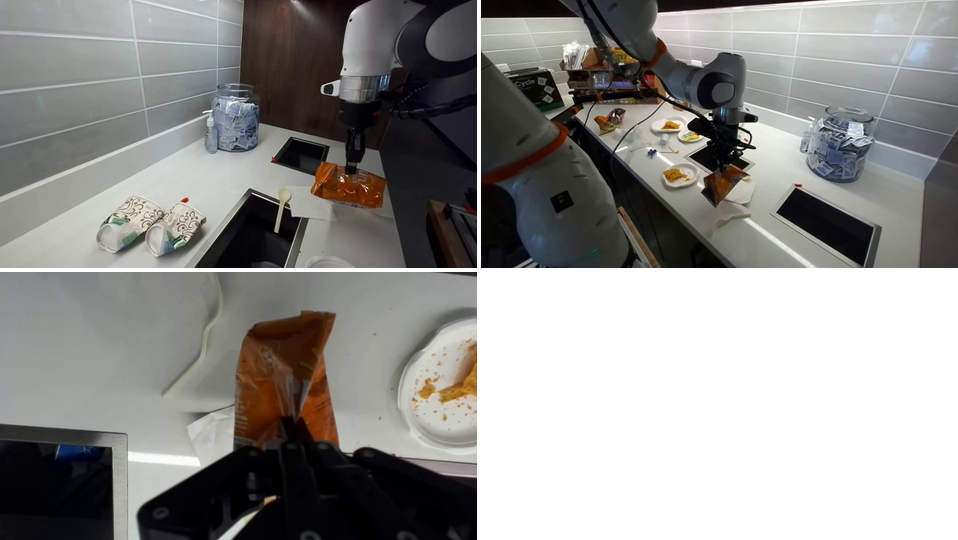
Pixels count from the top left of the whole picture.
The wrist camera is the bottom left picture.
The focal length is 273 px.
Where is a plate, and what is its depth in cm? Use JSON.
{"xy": [440, 430], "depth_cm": 31.5}
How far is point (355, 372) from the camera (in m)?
0.301
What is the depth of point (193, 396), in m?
0.304
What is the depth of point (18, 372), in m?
0.297
